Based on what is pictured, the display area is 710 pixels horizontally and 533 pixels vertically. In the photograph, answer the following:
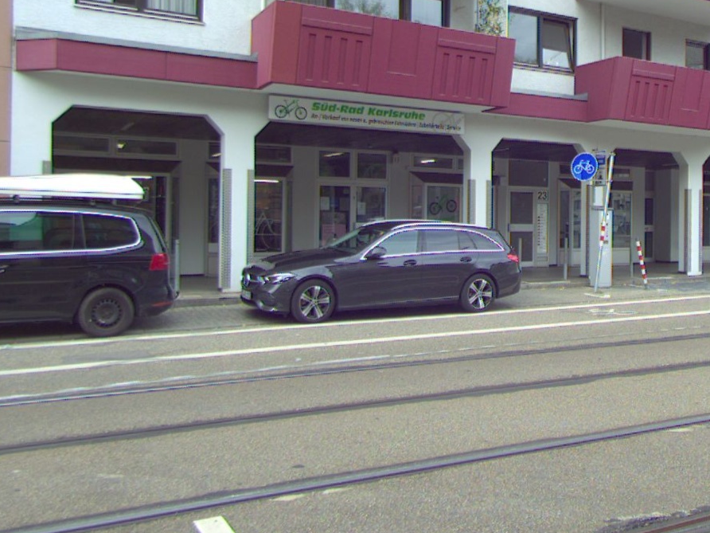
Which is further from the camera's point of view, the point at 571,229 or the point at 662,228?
the point at 662,228

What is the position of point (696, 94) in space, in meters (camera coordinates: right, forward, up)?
(7.80, 16.78, 3.77)

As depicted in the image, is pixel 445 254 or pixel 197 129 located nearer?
pixel 445 254

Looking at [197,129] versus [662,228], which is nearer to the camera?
[197,129]

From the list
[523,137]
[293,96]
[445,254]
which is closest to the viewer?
[445,254]

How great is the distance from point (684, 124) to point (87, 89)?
1303 cm

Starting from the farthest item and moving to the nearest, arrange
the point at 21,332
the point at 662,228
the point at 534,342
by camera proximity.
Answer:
1. the point at 662,228
2. the point at 21,332
3. the point at 534,342

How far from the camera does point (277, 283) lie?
38.9 feet

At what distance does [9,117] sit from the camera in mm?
12847

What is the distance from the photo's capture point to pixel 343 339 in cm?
949

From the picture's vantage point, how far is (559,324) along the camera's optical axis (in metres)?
10.3

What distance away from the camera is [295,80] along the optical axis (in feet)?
43.7

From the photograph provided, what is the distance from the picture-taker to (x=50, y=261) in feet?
35.3

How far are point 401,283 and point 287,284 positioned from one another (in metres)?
1.81

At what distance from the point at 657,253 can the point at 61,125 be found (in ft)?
56.3

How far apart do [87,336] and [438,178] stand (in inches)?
445

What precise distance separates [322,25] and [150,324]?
5.39m

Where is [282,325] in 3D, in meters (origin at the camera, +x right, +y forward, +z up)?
(-0.93, 11.00, -0.75)

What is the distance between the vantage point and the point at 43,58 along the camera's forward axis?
496 inches

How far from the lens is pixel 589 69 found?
1623cm

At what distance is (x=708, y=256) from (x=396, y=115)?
44.7 feet

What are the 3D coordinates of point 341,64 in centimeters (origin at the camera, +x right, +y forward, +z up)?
(-22, 1346, 331)

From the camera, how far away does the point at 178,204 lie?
1786cm
